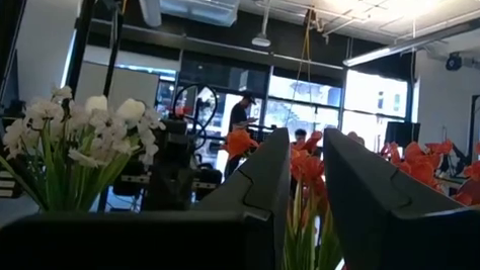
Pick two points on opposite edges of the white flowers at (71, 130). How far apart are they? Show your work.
Physical size: about 14.1 cm
Endpoints: (43, 99), (115, 179)
Size in pixels = sqrt((115 - 43)^2 + (179 - 99)^2) = 108 px
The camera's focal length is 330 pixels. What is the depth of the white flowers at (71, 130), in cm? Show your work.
Distance = focal length * physical size / size in pixels = 330 * 14.1 / 108 = 43.1 cm
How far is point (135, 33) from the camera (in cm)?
419.5
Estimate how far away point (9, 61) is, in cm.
64.4
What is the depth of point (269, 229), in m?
0.048
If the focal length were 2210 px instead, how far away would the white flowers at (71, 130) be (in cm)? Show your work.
Distance = focal length * physical size / size in pixels = 2210 * 14.1 / 108 = 288.5 cm
